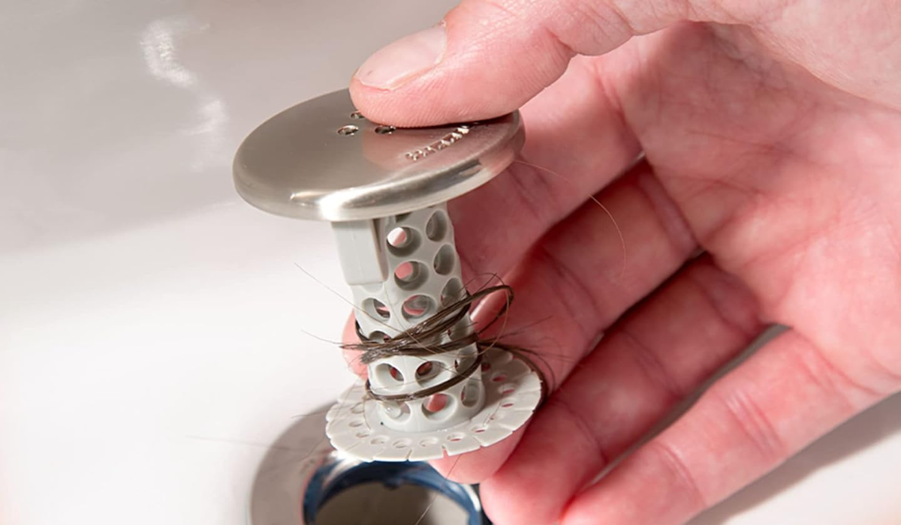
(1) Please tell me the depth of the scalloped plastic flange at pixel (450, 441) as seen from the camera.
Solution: 0.259 m
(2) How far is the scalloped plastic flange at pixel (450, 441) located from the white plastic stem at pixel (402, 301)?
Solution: 0.027 m
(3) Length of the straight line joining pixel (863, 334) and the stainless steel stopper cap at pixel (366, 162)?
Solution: 0.131 m
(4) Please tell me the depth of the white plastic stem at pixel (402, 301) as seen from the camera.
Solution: 0.255 m
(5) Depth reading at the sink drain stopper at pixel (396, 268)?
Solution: 0.269 m
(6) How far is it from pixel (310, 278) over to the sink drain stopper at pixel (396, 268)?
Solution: 0.092 m
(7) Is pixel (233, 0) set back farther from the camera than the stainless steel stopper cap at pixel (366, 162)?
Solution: yes
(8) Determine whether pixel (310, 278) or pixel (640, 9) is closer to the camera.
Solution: pixel (640, 9)
